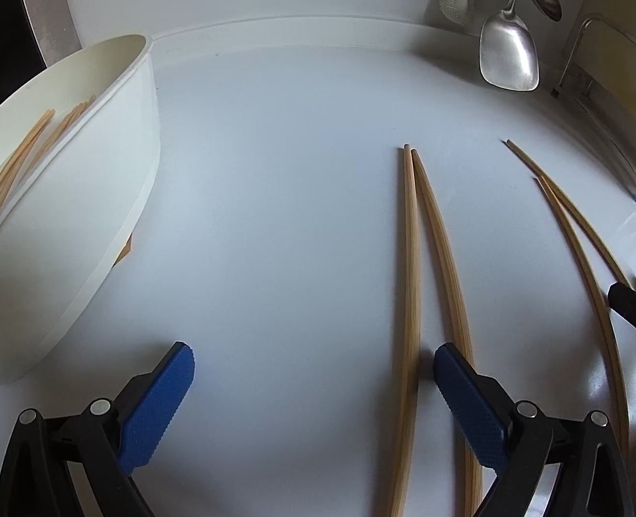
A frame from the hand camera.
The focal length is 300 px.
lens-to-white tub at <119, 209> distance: 115 mm
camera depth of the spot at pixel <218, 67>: 260 mm
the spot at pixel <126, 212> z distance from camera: 122 mm
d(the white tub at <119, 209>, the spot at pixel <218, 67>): 231 mm
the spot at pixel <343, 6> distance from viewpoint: 256 mm
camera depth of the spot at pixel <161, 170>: 172 mm
